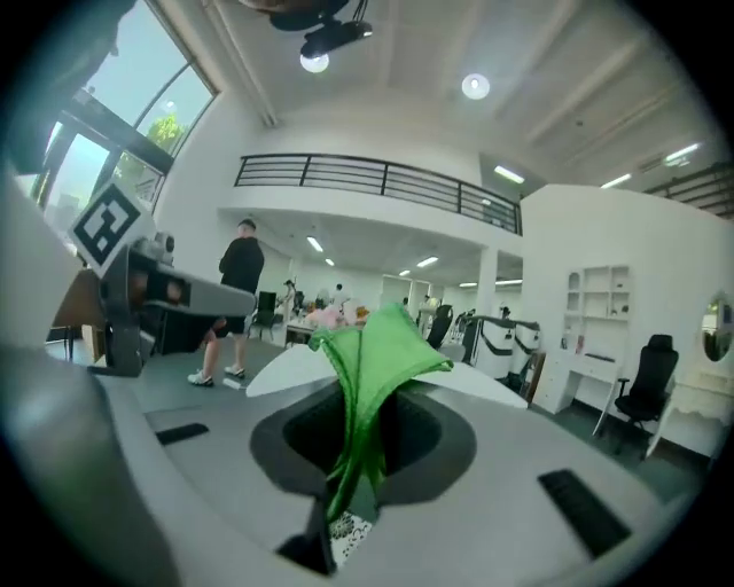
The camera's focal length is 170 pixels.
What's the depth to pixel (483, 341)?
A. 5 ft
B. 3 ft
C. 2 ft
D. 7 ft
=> D. 7 ft
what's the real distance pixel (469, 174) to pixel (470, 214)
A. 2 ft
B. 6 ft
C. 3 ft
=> C. 3 ft
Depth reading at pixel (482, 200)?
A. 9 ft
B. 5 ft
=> A. 9 ft
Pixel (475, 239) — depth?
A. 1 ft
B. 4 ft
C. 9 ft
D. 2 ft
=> C. 9 ft
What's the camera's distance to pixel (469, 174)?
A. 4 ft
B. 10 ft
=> B. 10 ft
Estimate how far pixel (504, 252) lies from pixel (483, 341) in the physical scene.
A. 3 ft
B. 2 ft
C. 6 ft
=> C. 6 ft
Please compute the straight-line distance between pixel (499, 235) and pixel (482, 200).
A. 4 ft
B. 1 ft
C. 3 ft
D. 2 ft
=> C. 3 ft
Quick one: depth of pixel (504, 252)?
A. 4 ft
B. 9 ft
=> B. 9 ft
